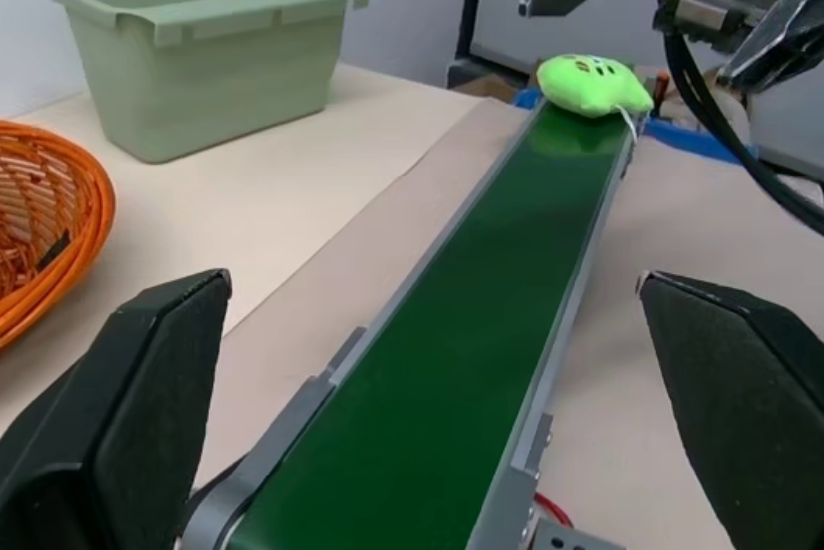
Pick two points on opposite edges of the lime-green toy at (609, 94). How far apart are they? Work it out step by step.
Real size ≈ 12.4 cm
Edges: (540, 62), (650, 113)
Apparent size = √((650 - 540)² + (113 - 62)²) = 121 px
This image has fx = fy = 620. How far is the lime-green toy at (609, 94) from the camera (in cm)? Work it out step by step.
Distance from the camera = focal length × real size / apparent size = 620 × 12.4 / 121 = 63.5 cm
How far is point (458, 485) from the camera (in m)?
0.241
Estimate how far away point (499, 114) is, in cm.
74.1
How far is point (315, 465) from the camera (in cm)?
24.3
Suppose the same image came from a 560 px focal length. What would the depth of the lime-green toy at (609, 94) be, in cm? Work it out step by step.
Distance from the camera = focal length × real size / apparent size = 560 × 12.4 / 121 = 57.4 cm
